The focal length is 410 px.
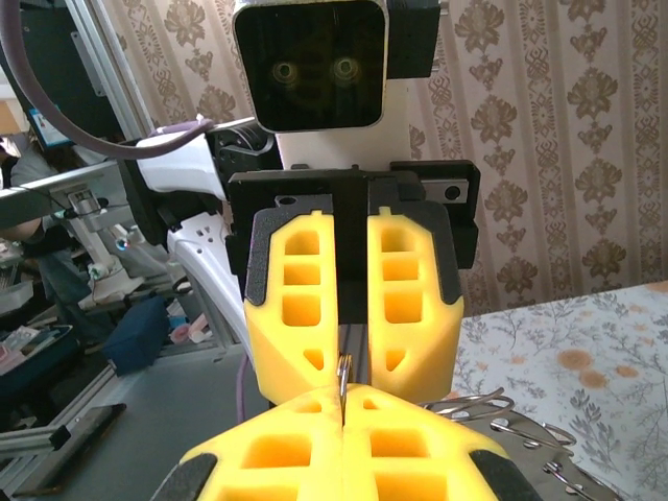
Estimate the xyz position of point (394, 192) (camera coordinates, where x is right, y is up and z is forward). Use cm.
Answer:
(1.9, 1.9, 13.8)

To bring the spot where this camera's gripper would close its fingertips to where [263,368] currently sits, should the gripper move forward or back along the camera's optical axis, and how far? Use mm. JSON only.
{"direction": "forward", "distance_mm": 17}

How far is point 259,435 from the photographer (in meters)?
0.07

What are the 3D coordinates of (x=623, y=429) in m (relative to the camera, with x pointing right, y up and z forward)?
(0.289, -0.181, 0.407)

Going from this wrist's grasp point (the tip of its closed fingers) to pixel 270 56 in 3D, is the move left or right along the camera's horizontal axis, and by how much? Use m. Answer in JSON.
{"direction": "left", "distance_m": 0.021}

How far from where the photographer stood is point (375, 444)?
0.07 meters

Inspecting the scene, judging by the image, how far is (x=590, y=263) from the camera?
2.264 feet

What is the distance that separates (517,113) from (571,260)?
269 mm

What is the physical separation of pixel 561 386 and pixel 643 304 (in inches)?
8.41

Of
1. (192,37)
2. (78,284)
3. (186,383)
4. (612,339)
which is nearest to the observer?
(612,339)

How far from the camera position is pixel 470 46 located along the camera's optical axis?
1.947 feet

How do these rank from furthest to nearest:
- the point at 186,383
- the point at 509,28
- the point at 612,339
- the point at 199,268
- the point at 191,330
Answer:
the point at 191,330
the point at 186,383
the point at 509,28
the point at 612,339
the point at 199,268

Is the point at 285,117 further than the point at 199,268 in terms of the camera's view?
No

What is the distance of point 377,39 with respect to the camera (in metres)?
0.12

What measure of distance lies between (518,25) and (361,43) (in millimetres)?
586

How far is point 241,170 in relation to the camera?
0.876ft

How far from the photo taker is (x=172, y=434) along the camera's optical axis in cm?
60.4

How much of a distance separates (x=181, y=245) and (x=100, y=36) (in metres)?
0.42

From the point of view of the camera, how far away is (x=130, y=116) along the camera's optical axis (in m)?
0.66

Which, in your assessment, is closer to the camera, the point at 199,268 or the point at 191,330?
the point at 199,268

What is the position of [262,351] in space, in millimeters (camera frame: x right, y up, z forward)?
(-20, -27, 109)

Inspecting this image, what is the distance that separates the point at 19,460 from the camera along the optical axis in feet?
2.12

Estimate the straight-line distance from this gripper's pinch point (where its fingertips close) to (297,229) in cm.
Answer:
5.6

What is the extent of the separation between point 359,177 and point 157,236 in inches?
14.68

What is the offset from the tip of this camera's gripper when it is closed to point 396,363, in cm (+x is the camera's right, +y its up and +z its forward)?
(1.4, 0.7, 0.9)

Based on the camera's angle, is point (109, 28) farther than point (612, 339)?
Yes

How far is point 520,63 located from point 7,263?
12.400 feet
